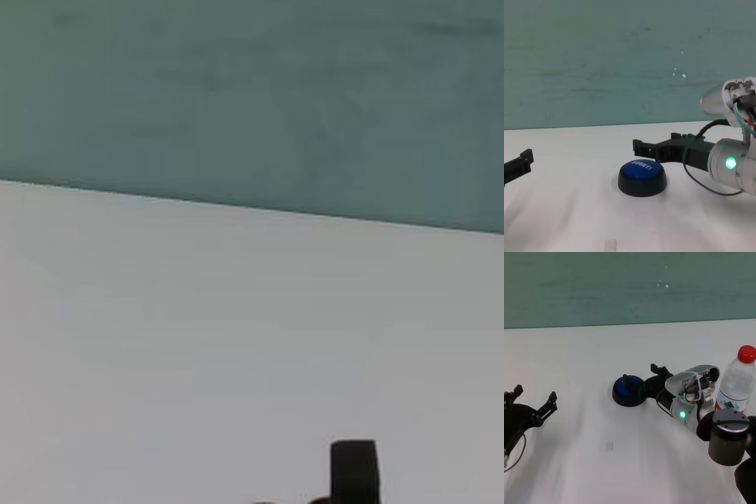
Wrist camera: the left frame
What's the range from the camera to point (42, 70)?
69.5cm
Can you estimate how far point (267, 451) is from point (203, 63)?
29.5cm
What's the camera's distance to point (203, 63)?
61.8cm
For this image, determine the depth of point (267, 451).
38.3cm
